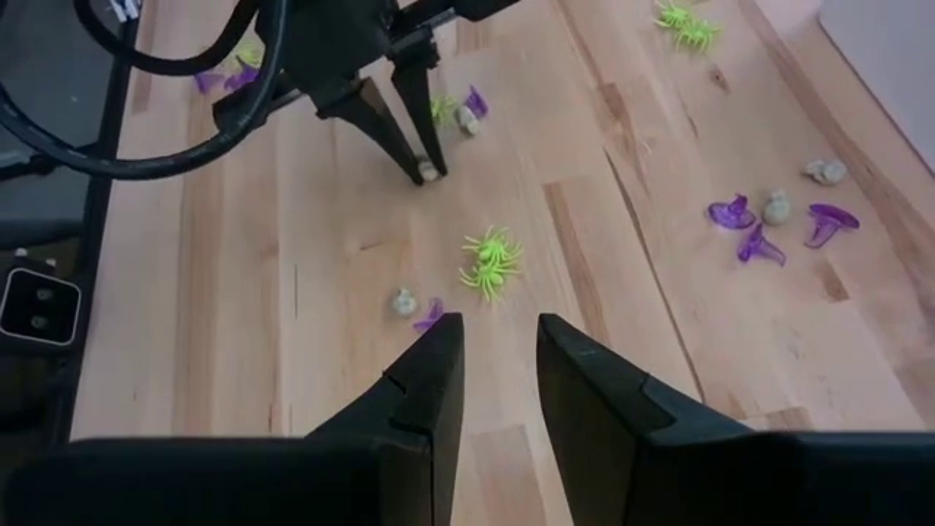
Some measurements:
viewer distance to the board near [490, 183] (centimeters): 30
fingertips to the lime-green plastic spider near [490, 269] (centimeters): 17
